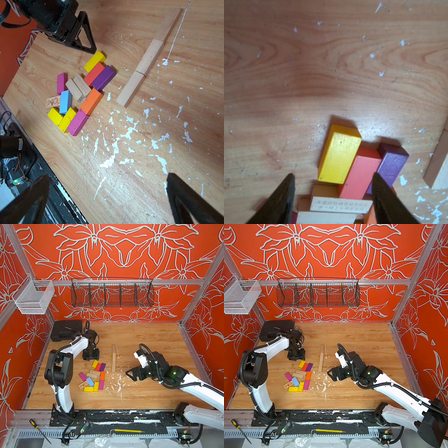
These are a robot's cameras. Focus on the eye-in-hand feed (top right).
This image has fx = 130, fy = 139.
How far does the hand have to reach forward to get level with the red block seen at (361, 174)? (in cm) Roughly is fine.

Approximately 3 centimeters.

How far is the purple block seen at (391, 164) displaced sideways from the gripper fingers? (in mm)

I'd say 63 millimeters right.

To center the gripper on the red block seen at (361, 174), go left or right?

It's right for the red block seen at (361, 174).

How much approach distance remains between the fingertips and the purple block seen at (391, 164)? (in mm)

The purple block seen at (391, 164): 33 millimeters.

